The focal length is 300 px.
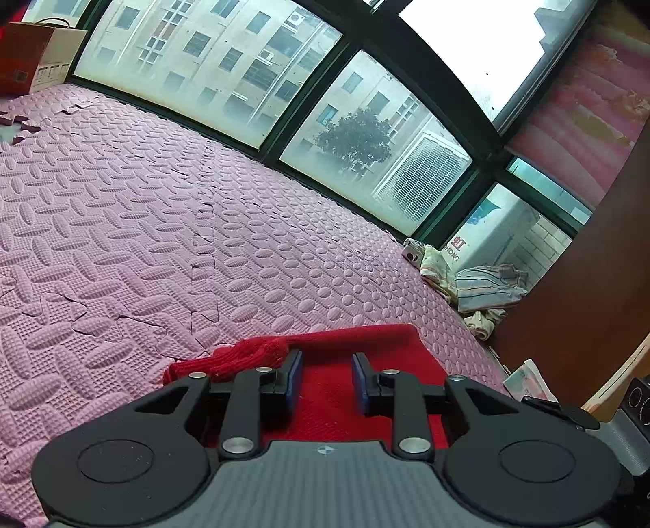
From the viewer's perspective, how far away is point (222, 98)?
1.908ft

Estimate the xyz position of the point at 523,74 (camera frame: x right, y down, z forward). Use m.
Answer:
(0.691, -0.746, 0.690)

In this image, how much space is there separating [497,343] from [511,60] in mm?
913

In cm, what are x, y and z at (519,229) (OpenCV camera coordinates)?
(85.3, -25.1, 112.8)

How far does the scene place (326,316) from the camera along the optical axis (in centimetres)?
31.6

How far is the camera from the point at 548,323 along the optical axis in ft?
1.801

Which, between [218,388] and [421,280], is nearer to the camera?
[218,388]

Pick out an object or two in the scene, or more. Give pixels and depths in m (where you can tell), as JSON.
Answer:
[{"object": "bunched ribbed hem", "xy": [232, 360]}, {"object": "brown wooden cabinet", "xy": [577, 284], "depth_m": 0.508}, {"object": "pink foam puzzle mat", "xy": [163, 228], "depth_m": 0.253}]

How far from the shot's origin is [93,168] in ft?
0.795

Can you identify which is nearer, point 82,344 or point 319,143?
point 82,344

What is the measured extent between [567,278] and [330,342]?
65.4 cm

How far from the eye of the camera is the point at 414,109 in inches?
28.66

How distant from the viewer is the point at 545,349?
53.8 cm

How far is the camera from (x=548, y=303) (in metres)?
0.562

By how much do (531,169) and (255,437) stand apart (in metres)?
1.097

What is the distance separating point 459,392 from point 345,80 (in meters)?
0.774

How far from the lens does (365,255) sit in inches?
22.94

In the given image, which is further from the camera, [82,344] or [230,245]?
[230,245]
